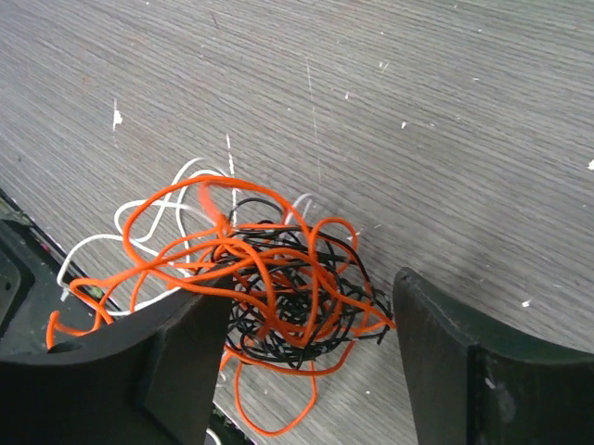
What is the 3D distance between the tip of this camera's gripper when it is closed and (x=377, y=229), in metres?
0.05

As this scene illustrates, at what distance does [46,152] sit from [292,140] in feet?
0.69

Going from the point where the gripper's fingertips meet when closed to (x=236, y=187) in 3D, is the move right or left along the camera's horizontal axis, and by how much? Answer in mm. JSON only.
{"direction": "left", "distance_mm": 38}

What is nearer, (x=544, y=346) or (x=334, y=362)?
(x=544, y=346)

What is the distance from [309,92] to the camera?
215 mm

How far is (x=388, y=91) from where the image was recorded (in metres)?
0.19

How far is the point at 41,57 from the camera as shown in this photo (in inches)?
13.11

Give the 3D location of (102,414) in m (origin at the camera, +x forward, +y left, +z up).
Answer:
(0.063, 0.030, -0.030)

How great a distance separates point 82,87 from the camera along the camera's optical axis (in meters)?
0.30

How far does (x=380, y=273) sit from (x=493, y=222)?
0.05 metres

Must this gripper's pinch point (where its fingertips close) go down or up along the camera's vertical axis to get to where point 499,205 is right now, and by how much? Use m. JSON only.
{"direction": "up", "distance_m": 0.027}

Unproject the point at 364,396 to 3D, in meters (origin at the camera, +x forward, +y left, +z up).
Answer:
(0.179, -0.031, -0.079)

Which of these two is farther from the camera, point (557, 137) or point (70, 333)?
point (70, 333)

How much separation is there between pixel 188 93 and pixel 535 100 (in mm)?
193

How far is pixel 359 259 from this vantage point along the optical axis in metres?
0.19

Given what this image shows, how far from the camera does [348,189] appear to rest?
0.645 ft

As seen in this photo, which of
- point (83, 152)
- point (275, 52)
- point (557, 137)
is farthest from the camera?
point (83, 152)

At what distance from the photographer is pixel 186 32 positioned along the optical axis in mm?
263

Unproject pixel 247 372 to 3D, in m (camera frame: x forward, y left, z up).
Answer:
(0.208, 0.025, -0.077)

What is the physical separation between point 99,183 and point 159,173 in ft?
0.18

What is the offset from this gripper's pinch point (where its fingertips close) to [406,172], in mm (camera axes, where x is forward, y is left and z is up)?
(36, -46, 43)

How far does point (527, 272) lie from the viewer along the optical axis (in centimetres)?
15.6

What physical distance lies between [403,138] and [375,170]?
0.02m

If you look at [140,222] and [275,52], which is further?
[140,222]

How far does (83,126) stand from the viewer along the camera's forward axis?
0.30 metres

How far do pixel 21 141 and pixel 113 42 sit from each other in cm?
11.3

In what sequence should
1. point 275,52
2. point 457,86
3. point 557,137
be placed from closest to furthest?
1. point 557,137
2. point 457,86
3. point 275,52
